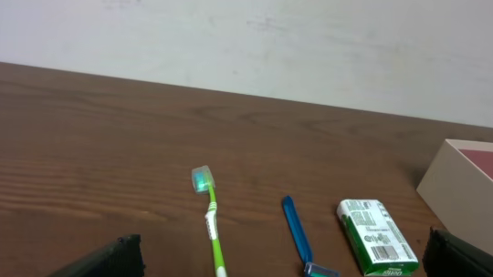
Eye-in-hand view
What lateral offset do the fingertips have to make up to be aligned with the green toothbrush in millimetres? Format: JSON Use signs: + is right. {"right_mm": -62}
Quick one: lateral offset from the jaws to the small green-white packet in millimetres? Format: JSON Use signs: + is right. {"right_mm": 101}
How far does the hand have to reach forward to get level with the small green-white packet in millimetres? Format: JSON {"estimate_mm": 159}
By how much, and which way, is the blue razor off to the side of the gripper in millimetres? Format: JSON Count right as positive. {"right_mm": 22}
